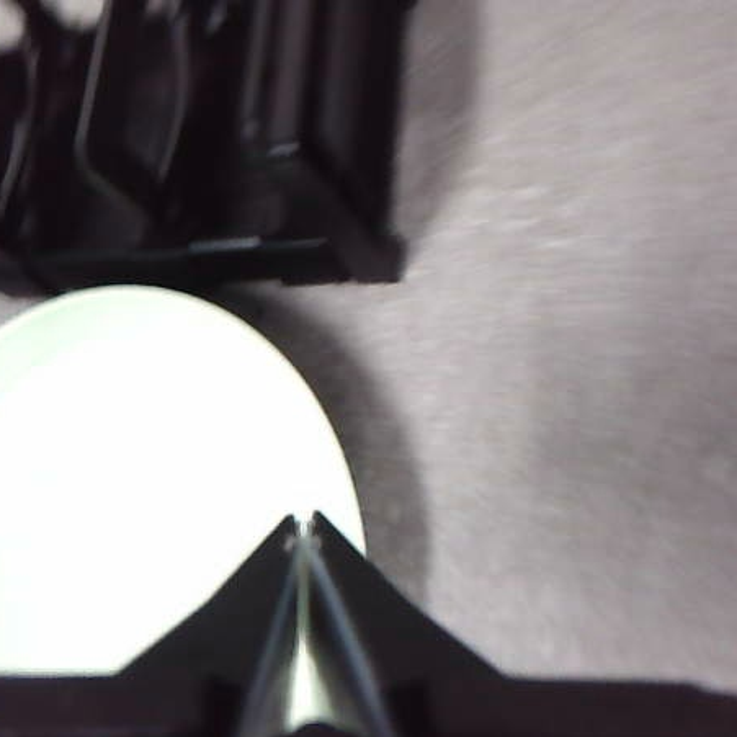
Q1. Figure out the distance from the fingertips to the plate at x=90, y=473. Answer in cm. Tell me briefly.
A1. Distance from the fingertips to the plate at x=90, y=473: 15.3 cm.

